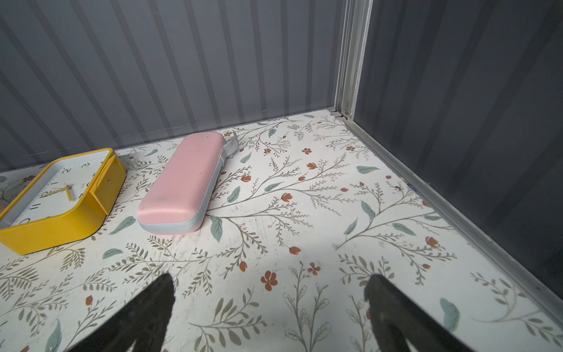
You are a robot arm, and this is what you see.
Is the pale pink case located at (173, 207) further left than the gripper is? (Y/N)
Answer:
Y.
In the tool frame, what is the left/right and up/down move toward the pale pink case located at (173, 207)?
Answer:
Left by 11.5cm / down by 4.5cm.
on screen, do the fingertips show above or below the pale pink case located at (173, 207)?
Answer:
Below.
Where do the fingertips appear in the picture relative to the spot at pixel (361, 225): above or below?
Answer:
Below.
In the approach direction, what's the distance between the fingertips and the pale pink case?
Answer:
12.1cm.
